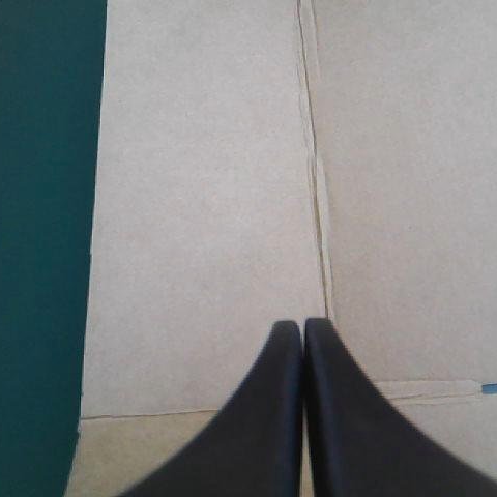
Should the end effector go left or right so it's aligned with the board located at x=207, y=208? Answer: Left
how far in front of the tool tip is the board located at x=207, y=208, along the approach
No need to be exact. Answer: 151 millimeters
